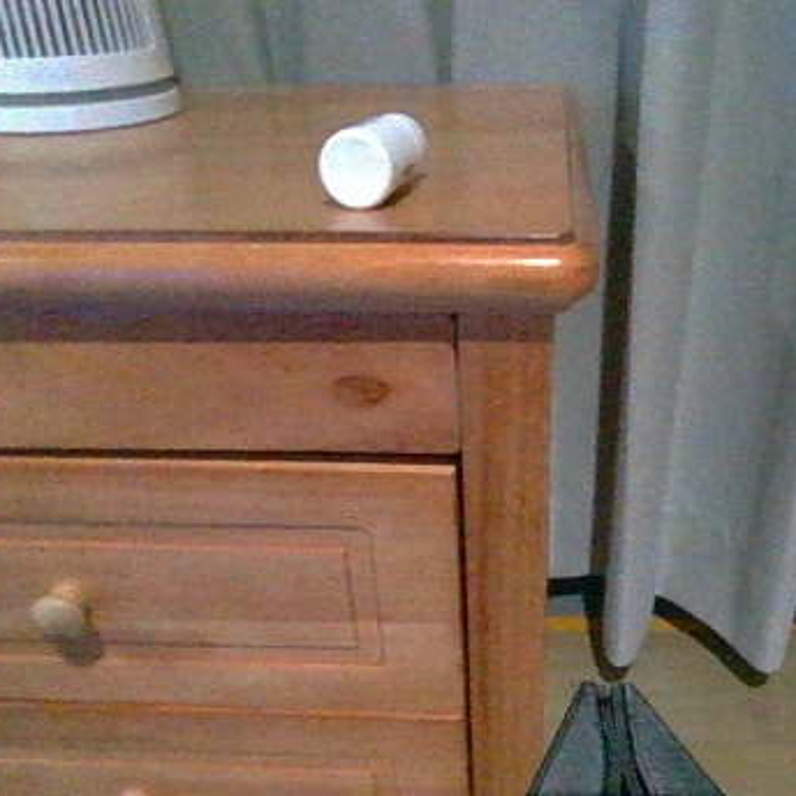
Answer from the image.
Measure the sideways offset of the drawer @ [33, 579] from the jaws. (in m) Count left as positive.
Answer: 0.244
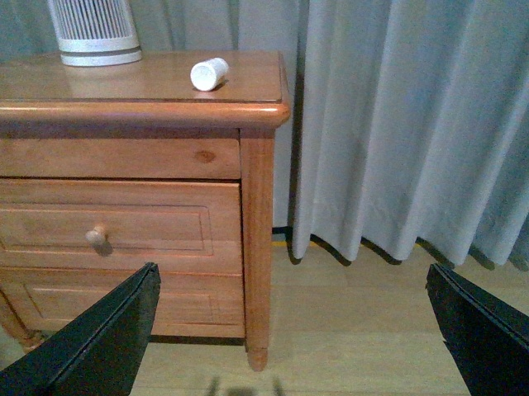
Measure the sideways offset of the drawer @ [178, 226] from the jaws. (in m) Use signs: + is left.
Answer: 0.121
